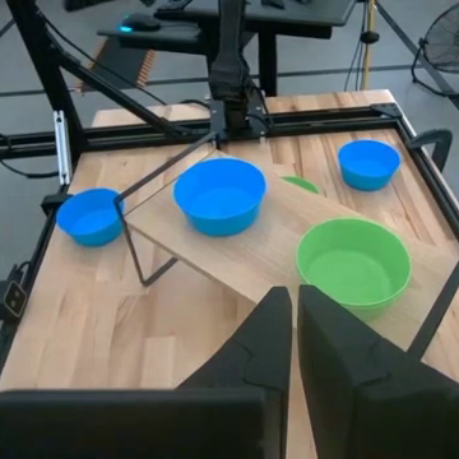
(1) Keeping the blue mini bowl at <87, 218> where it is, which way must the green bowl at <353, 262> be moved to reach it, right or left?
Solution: Left.
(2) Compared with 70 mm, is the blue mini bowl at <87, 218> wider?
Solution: Yes.
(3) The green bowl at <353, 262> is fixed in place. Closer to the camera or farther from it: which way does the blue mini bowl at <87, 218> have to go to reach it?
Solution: Closer.
